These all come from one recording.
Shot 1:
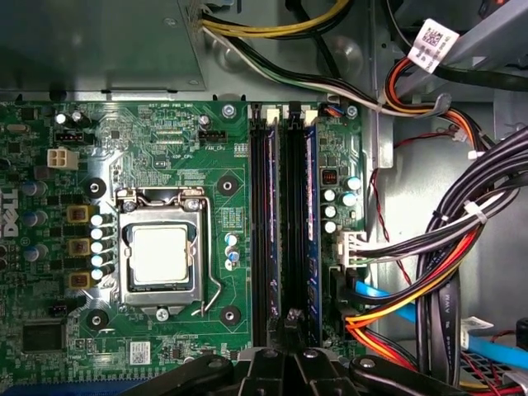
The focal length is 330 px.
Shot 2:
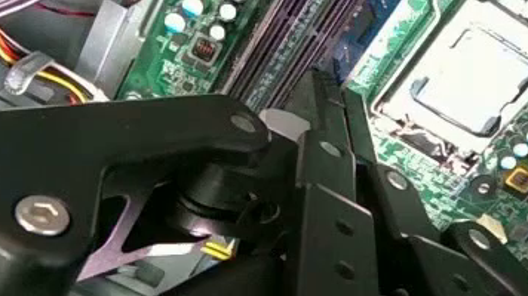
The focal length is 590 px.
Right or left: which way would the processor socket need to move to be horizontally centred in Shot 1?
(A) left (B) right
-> B
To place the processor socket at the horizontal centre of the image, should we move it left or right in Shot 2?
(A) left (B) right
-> A
